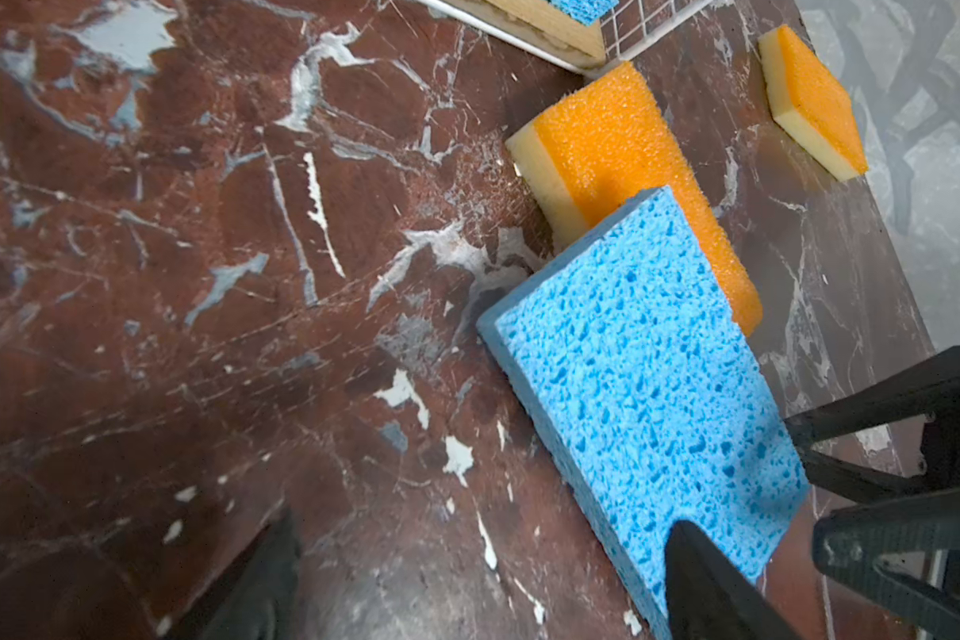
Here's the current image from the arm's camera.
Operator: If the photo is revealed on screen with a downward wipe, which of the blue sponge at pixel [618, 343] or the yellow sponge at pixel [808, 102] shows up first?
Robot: the yellow sponge
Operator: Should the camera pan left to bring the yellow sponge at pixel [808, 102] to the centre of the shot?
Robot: no
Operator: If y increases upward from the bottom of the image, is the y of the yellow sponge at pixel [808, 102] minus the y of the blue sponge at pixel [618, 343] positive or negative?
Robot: positive
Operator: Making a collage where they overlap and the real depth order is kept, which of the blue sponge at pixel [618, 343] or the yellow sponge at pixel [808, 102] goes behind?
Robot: the yellow sponge
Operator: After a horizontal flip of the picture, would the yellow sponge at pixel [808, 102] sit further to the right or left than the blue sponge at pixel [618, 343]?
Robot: left
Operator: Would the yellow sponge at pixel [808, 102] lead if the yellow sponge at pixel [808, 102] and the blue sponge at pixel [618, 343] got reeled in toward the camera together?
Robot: no
